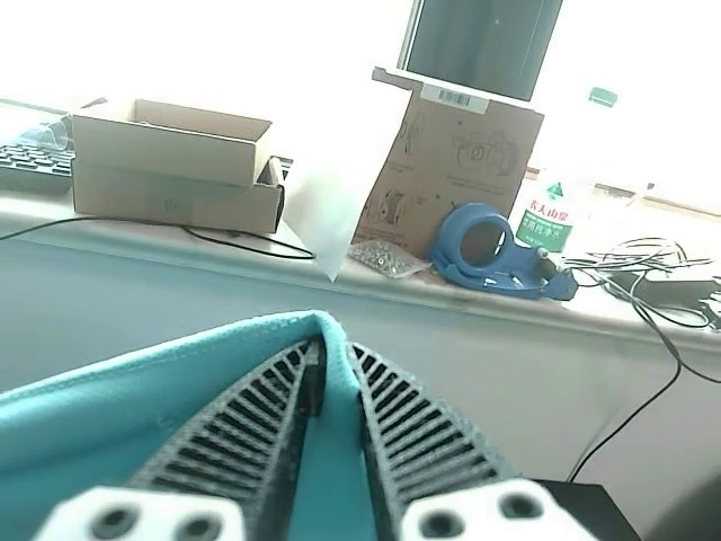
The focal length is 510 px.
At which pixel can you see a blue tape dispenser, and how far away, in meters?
(495, 255), 0.622 meters

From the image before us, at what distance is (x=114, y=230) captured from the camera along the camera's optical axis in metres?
0.519

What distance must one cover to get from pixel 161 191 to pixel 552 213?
466 mm

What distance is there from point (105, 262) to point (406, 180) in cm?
34.4

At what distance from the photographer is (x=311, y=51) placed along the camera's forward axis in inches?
37.38

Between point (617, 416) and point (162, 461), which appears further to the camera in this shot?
point (617, 416)

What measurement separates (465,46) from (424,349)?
0.515 meters

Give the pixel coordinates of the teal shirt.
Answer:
(135, 452)

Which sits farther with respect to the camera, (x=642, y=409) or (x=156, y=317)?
(x=642, y=409)

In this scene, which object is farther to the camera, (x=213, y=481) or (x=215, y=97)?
(x=215, y=97)

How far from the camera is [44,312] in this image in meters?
0.528

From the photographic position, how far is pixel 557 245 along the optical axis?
65.8 centimetres

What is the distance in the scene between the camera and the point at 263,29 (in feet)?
3.054

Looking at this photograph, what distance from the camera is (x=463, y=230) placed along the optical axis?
0.591 meters

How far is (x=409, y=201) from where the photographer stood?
0.627 metres

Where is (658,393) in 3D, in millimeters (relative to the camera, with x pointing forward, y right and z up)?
(656, 388, -167)

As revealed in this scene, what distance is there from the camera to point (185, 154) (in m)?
0.532

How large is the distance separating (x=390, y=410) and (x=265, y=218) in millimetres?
497

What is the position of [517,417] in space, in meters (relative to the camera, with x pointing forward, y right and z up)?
(0.646, 0.205, -0.194)
